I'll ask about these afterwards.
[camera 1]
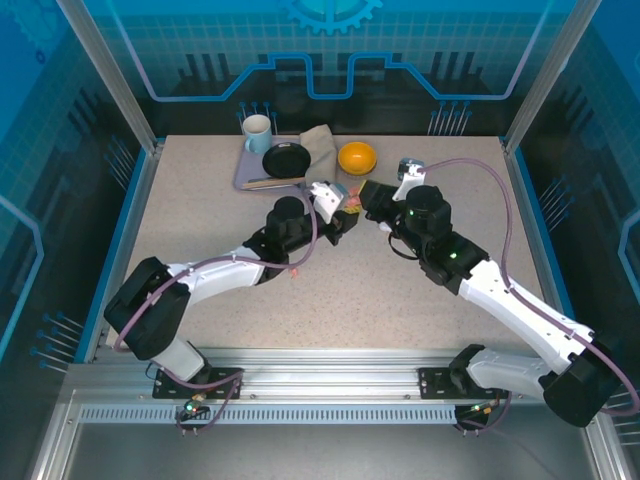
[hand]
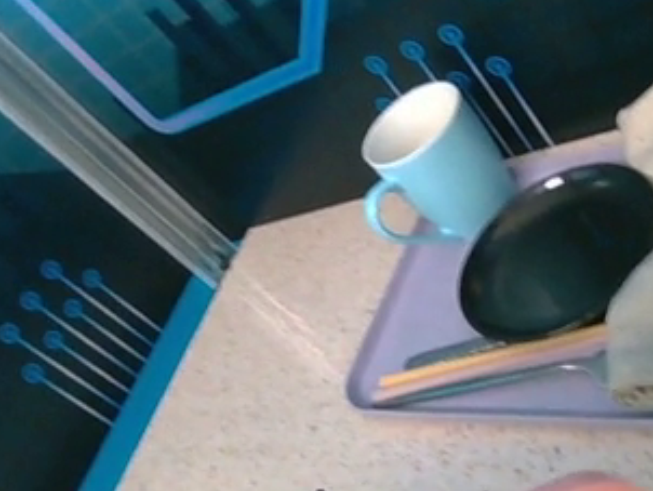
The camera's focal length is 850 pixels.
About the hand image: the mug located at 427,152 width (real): 4.2 in
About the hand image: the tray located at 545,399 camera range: 20.0 in
